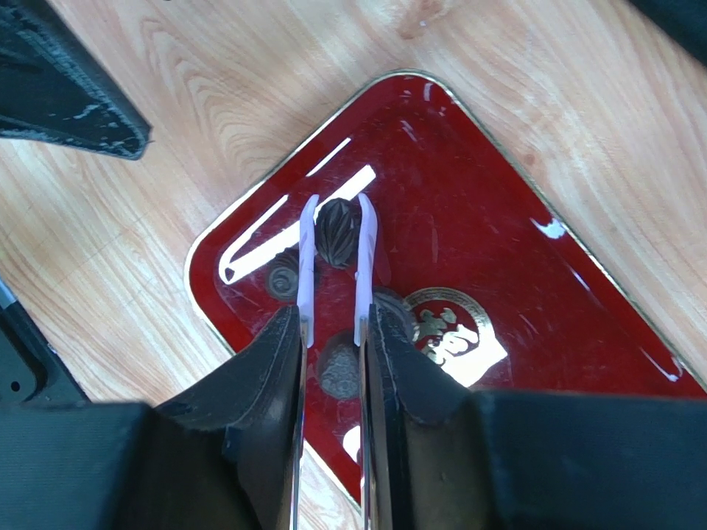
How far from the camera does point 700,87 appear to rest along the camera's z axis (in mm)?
229

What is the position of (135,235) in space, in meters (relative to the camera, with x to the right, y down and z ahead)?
(-0.126, -0.017, 0.266)

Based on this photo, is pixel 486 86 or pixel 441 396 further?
pixel 486 86

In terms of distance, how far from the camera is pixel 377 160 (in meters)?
0.246

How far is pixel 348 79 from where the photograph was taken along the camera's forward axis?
24.7cm

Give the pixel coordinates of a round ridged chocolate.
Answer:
(338, 229)

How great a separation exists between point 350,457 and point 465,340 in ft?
0.289

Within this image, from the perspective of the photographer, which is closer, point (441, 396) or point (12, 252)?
point (441, 396)

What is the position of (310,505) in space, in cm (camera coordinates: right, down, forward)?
(-2.4, 13.5, 26.6)

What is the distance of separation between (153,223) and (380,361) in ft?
0.688

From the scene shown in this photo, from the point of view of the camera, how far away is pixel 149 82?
0.259m

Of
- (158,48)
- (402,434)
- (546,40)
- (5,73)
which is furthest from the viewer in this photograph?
(158,48)

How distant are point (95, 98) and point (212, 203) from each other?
0.143m

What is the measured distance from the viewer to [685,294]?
23.7 centimetres

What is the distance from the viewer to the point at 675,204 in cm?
23.4

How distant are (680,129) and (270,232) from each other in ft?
0.680

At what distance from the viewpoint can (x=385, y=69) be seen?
0.803ft

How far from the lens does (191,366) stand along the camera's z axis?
0.879 ft
